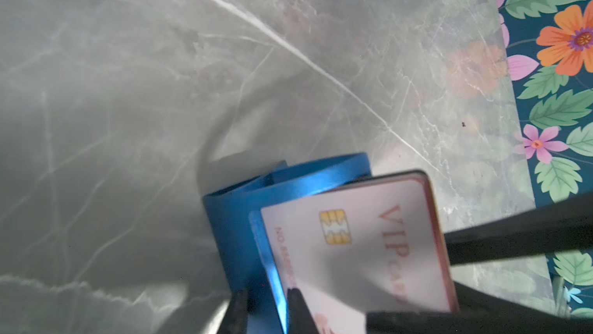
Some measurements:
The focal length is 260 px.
Please say whether the blue stand at <233, 226> lies to the right of the robot's hand.
[A] No [B] Yes
A
Find the depth of the blue stand at <233, 226>.
[A] 9 centimetres [B] 16 centimetres [C] 51 centimetres [D] 29 centimetres
A
